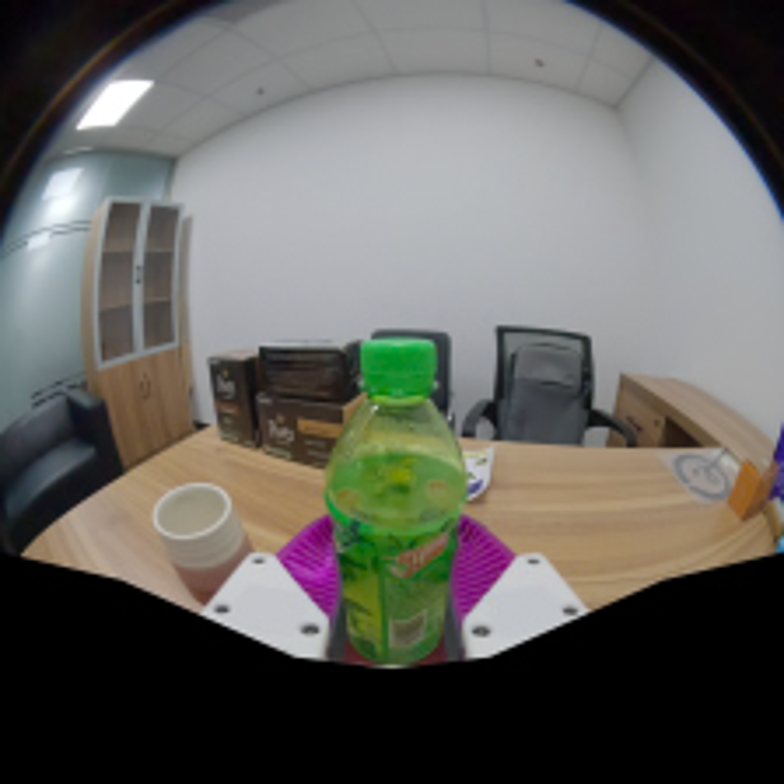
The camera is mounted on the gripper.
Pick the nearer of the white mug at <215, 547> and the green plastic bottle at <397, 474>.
The green plastic bottle
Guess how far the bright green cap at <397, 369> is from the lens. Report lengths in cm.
9.5 cm
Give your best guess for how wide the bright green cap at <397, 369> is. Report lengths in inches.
0.9 in
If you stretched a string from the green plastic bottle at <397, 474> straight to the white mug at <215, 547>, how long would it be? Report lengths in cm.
18.5 cm
